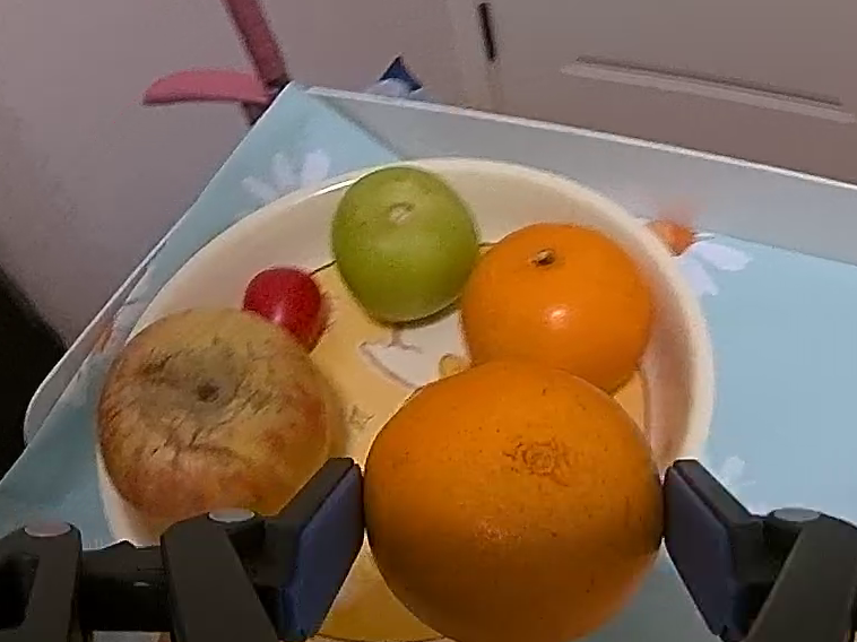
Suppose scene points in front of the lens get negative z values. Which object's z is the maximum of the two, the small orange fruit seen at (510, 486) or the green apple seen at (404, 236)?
The small orange fruit
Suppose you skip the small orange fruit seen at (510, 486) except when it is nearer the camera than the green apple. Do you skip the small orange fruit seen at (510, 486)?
No
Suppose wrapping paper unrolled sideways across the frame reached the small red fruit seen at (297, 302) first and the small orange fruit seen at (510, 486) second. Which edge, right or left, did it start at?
Left
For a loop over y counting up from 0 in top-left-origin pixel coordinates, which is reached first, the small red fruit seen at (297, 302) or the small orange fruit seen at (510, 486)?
The small red fruit
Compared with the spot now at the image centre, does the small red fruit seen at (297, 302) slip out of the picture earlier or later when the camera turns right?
Earlier
